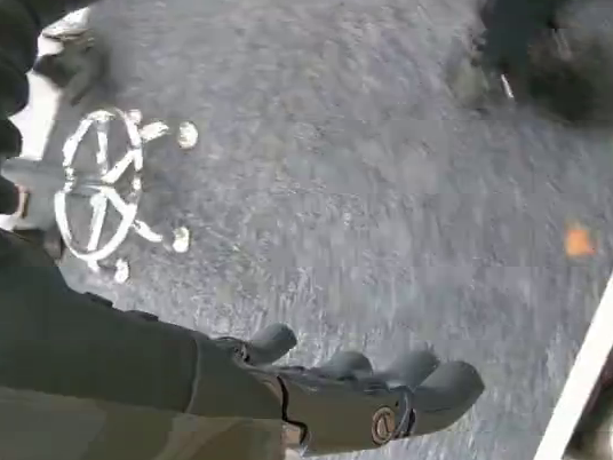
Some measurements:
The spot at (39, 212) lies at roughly 55.9 inches from the camera.
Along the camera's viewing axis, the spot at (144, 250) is 44.9 inches out.
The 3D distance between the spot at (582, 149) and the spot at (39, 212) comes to 53.4 inches.
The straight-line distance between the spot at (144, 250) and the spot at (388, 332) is 25.1 inches.
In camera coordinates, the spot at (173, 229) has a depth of 42.8 inches.
